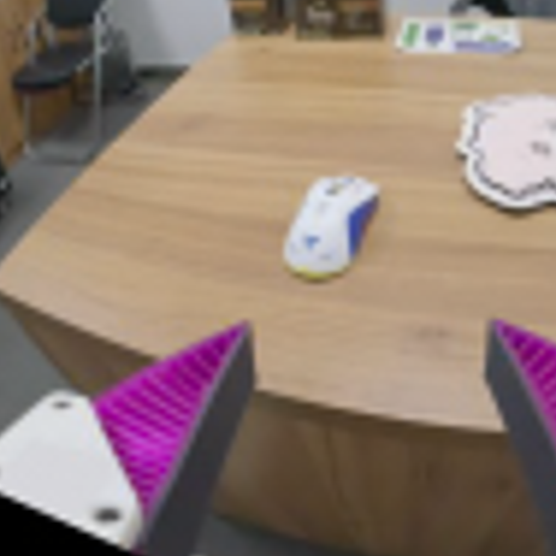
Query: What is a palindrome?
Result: A palindrome is a word or phrase that reads the same forwards and backwards.
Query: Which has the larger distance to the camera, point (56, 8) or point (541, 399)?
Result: point (56, 8)
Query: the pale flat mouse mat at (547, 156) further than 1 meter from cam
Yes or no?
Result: no
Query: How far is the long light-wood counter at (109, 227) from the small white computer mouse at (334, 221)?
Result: roughly 0.257 meters
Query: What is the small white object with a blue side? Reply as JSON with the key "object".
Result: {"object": "computer mouse"}
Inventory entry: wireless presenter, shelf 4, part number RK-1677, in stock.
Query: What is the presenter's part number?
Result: The presenter's part number is RK-1677.
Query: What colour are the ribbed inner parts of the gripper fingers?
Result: Bright magenta
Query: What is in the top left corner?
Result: A dark chair
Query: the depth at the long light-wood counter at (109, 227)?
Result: roughly 0.558 meters
